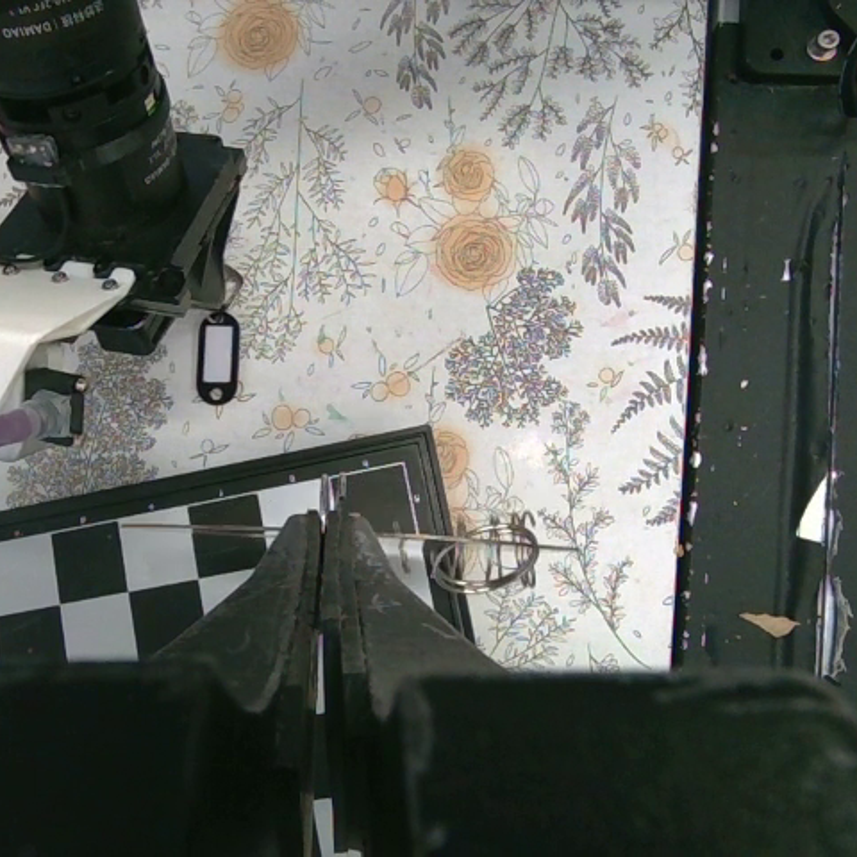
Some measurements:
Question: If the black tag at <216, 331> were pushed to the right in the image, would it end up nearer the photo's centre?
Answer: Yes.

Question: Should someone behind the camera, looking the same way, grab the black tag at <216, 331> with their right or left hand to avoid reaching across their body?
Answer: Left.

